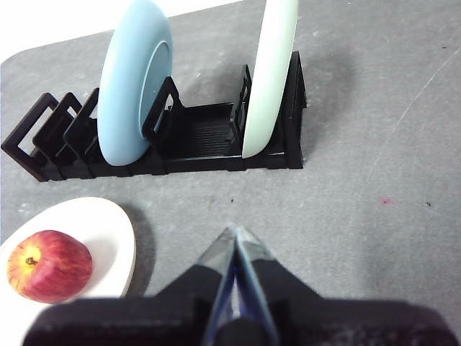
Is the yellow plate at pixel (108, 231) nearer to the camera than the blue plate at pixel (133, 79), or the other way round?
the blue plate

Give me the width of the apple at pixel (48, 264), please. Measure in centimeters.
Around 7.8 cm, I'd say.

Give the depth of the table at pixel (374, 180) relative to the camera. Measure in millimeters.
Estimated at 344 mm.

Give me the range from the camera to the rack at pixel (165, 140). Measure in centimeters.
About 44.7 cm.

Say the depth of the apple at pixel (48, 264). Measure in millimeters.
Depth: 314 mm.

